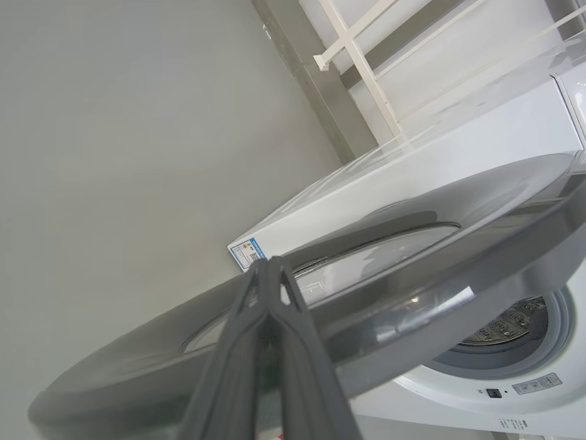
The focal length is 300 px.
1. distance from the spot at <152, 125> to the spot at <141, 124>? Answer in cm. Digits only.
2.6
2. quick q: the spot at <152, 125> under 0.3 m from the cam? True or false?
false
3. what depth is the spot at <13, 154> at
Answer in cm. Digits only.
48.8
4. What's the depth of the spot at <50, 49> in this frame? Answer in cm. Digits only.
56.4
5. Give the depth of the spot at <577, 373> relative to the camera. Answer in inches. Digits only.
16.9
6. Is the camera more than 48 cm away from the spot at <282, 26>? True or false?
true
